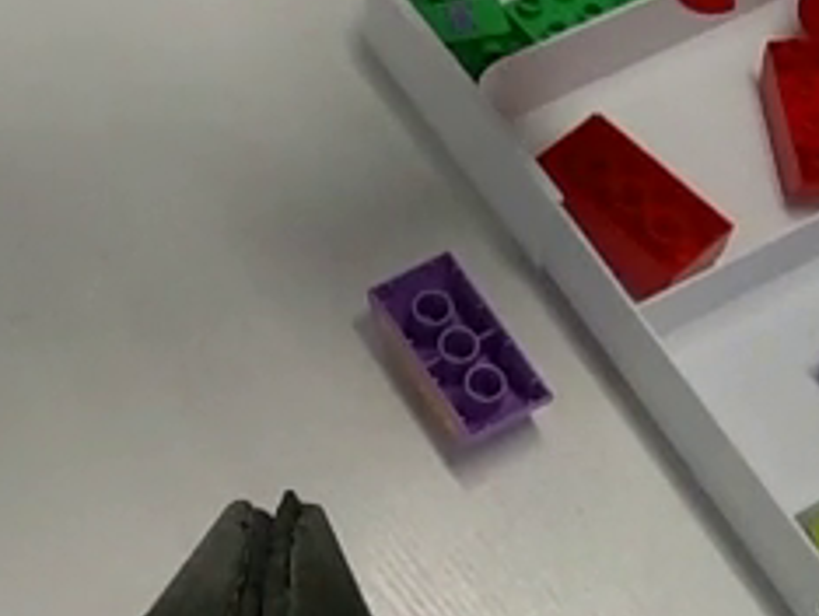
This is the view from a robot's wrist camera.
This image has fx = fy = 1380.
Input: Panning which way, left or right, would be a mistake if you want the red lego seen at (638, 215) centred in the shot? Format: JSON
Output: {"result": "left"}
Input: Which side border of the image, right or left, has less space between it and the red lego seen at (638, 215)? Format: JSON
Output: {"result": "right"}
